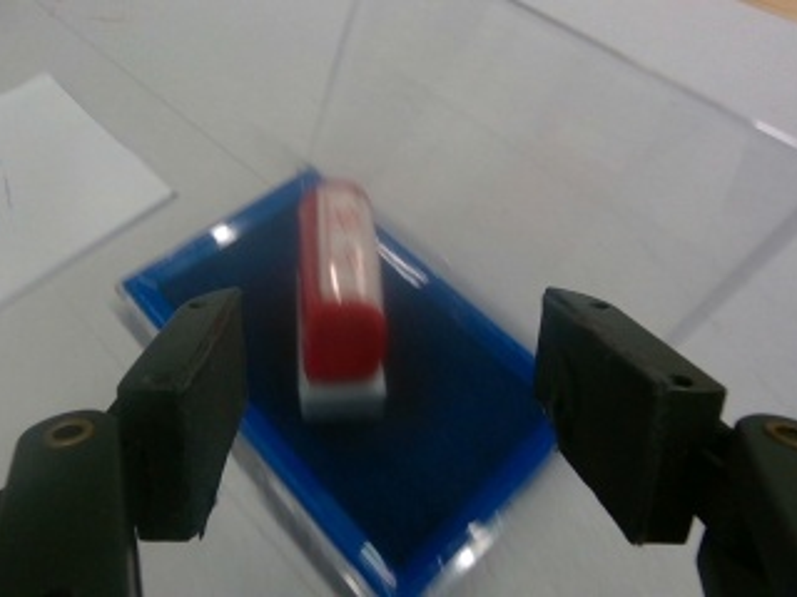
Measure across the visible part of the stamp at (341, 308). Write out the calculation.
Physical size ≈ 6.7 cm
Opposite edges: (341, 180), (341, 419)
Size in the image = 419 − 180 = 239 px
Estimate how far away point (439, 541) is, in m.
0.14
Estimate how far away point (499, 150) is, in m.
0.24
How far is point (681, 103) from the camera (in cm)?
26.5
